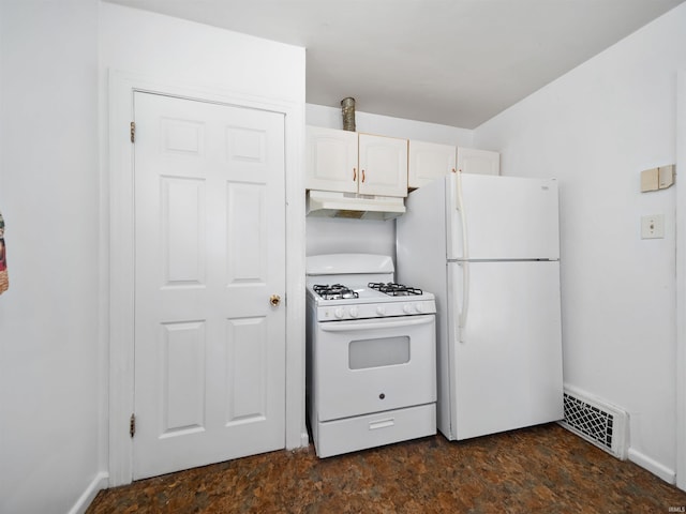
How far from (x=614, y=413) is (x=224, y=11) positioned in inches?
126

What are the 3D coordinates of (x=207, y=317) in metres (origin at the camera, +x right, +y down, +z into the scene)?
(-0.78, 0.35, 1.54)

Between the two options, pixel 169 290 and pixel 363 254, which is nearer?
pixel 169 290

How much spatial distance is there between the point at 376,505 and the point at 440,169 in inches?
91.0

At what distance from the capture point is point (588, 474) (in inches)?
57.3

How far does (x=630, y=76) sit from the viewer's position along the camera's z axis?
1.59m

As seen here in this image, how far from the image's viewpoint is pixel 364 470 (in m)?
1.51

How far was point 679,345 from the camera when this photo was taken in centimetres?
137

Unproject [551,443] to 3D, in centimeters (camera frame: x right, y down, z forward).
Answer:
(133, 119, 171)

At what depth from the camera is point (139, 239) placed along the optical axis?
1.44m

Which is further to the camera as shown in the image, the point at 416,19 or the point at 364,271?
the point at 364,271

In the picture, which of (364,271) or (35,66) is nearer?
(35,66)

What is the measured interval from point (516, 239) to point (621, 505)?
4.61ft

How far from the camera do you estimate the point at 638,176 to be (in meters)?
1.56

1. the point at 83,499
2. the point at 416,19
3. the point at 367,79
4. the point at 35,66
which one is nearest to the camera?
the point at 35,66

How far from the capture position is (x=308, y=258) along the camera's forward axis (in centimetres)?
221

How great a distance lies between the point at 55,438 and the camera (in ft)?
3.64

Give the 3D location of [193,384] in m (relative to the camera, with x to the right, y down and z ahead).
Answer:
(-0.85, 0.73, 1.52)

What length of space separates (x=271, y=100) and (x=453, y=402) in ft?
7.20

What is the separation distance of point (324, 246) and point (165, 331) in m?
1.32

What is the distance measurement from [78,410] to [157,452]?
1.52ft

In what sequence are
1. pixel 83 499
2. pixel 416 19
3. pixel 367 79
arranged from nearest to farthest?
pixel 83 499
pixel 416 19
pixel 367 79

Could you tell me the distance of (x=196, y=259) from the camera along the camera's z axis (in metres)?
1.53
